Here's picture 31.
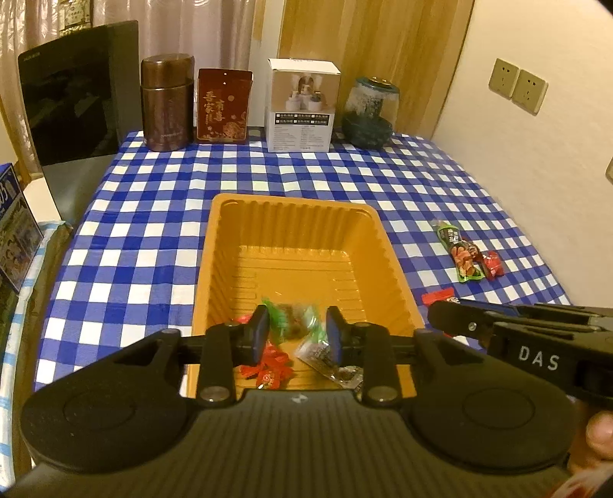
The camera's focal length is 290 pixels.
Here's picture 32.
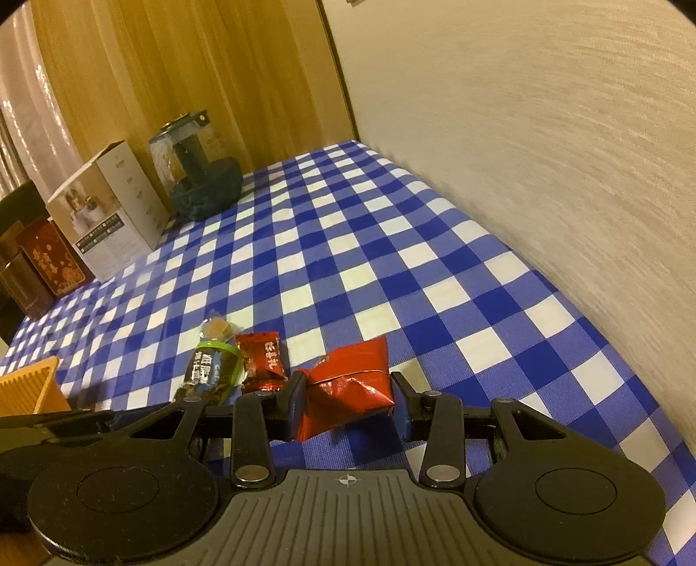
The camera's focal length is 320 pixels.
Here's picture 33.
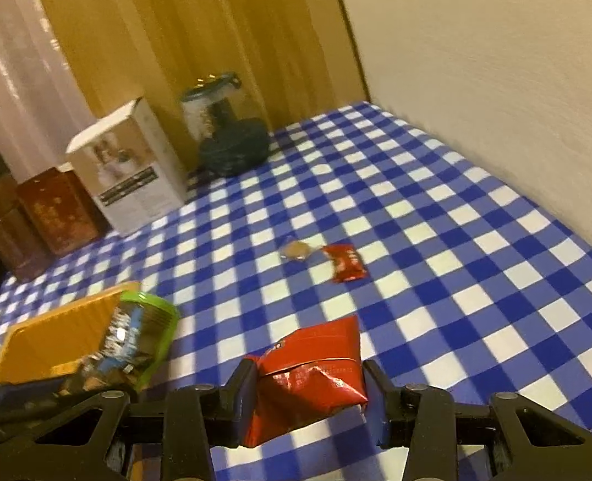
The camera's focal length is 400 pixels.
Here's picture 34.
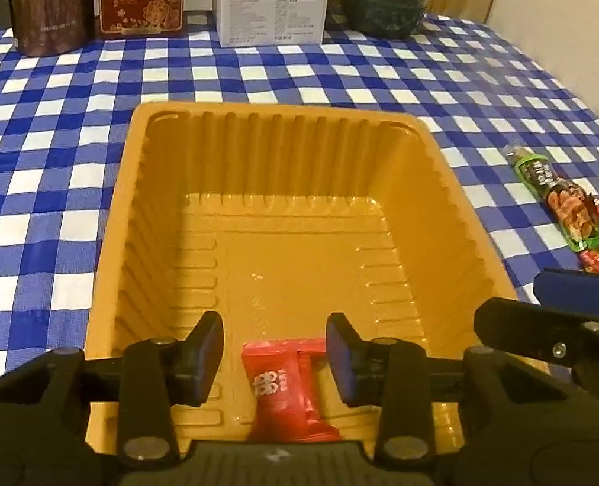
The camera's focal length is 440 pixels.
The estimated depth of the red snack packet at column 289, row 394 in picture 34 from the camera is 21.7 centimetres.
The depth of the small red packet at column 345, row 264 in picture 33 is 41.1 centimetres.
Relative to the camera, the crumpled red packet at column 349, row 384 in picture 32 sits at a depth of 13.1 centimetres.
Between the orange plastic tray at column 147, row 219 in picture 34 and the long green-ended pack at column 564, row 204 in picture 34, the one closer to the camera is the orange plastic tray.
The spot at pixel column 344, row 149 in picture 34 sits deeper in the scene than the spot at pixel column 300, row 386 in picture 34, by 10.0 centimetres.
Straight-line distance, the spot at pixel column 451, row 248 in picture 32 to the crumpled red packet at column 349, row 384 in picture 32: 17.7 centimetres.
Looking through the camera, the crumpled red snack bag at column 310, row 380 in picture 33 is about 12.8 centimetres away.
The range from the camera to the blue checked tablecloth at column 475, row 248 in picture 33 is 37.2 centimetres.
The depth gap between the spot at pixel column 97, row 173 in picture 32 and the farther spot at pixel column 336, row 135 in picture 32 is 21.2 centimetres.
